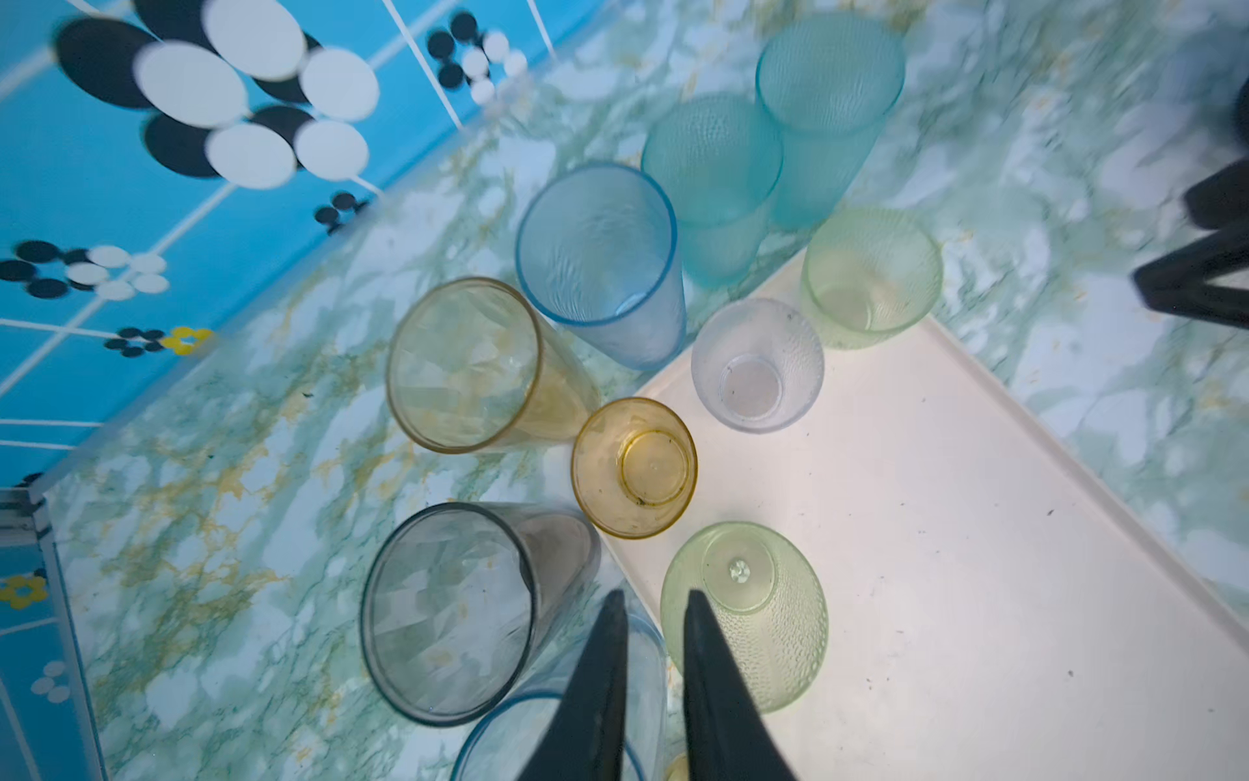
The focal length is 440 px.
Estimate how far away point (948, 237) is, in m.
0.325
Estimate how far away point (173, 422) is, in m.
0.408
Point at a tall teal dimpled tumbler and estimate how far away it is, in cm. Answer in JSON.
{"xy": [830, 74], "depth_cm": 24.5}
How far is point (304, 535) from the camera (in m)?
0.362
